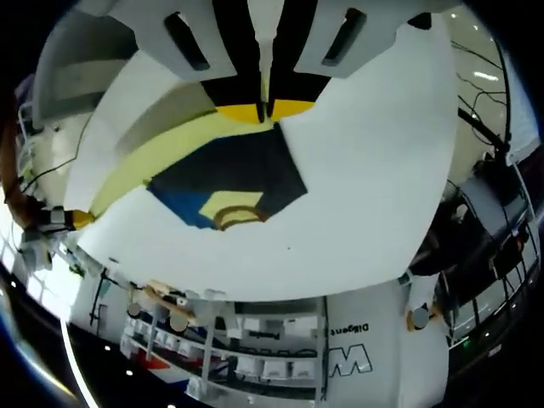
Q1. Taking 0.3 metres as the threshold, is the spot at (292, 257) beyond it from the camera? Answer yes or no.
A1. Yes.

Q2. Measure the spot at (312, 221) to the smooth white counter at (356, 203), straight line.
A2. ~0.114 metres.

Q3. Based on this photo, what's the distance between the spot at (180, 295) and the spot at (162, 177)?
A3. ~1.143 metres.

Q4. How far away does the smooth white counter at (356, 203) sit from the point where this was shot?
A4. ~0.372 metres.

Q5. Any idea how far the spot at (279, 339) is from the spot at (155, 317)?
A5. ~2.329 metres.

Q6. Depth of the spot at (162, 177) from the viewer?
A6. ~0.337 metres.

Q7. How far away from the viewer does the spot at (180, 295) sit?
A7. ~1.107 metres.

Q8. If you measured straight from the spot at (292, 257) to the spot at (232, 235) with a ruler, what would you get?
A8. ~0.209 metres.

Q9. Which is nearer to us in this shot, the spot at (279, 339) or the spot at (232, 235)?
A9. The spot at (232, 235).

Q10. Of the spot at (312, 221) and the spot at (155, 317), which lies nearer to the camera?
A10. The spot at (312, 221).

